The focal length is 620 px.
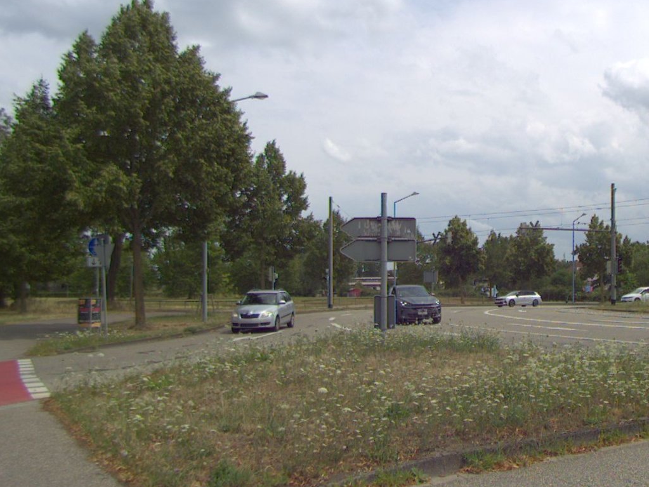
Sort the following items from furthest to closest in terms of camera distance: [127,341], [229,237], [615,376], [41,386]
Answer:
[229,237], [127,341], [41,386], [615,376]

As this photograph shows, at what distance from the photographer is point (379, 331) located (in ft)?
46.6

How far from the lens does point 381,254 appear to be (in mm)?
14301

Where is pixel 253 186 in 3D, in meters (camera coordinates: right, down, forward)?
(-4.47, -3.56, 42.88)

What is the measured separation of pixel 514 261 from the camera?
70.3 m

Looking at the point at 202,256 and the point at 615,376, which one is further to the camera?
the point at 202,256

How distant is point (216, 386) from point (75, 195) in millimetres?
14322

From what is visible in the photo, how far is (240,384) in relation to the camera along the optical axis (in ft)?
28.2

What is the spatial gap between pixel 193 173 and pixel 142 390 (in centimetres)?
1505

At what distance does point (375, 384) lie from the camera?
8.12 meters

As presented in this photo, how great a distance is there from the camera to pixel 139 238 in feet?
89.4

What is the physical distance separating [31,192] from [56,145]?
205cm

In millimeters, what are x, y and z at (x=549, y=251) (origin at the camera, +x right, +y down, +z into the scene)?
(26831, 789, 71301)

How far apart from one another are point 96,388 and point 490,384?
17.1 feet

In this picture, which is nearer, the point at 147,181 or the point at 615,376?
the point at 615,376

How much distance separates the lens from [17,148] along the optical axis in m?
21.7

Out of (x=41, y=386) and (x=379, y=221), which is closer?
(x=41, y=386)

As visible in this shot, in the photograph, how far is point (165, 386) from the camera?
8580mm

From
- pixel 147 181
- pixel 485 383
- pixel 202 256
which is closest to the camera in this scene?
pixel 485 383

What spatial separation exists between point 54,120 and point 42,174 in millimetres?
2209

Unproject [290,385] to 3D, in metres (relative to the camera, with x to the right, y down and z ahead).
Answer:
(-0.43, 1.83, 8.49)

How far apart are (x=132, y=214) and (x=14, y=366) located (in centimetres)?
1241

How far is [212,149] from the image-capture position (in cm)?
2299
